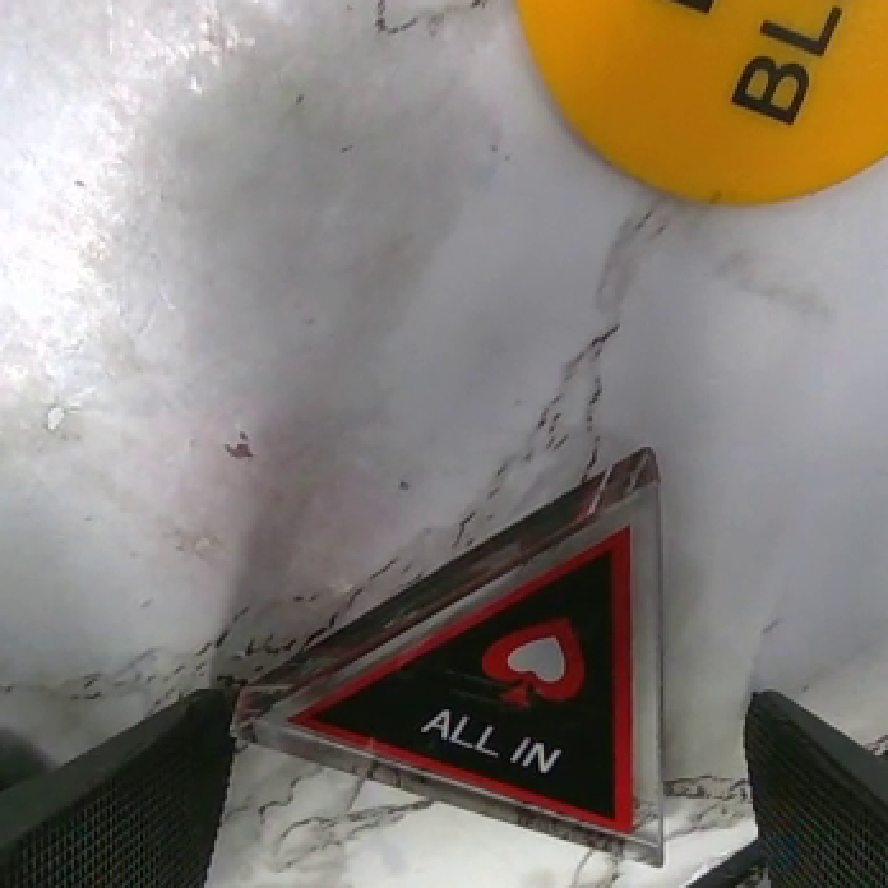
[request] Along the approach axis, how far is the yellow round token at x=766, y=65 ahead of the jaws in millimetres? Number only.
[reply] 23
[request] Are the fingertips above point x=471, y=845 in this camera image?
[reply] yes
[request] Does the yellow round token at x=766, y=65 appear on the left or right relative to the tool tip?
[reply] right
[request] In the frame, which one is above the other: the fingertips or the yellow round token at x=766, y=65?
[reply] the yellow round token at x=766, y=65
